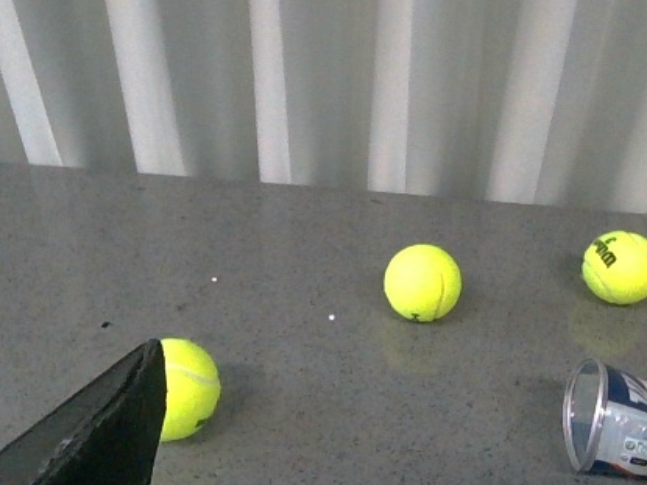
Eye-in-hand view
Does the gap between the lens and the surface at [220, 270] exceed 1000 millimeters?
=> no
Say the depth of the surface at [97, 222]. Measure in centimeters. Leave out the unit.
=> 68.4
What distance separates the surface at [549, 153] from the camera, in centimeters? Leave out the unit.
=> 70.0
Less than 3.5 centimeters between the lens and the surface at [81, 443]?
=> no
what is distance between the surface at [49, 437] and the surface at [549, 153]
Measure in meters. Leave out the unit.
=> 0.700
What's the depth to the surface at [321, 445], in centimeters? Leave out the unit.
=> 43.4
